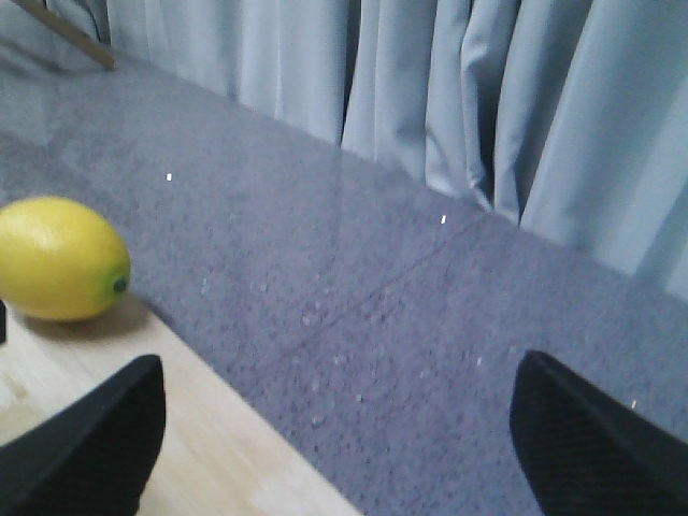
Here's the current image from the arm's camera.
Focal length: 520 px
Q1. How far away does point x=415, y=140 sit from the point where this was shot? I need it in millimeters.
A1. ~558 mm.

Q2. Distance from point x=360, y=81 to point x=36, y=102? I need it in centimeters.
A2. ~40.2 cm.

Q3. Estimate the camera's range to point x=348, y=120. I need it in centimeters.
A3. ~60.6 cm.

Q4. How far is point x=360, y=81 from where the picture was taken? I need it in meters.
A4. ~0.564 m.

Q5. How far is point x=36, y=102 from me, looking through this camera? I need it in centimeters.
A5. ~64.6 cm.

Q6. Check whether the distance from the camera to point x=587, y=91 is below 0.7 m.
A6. Yes.

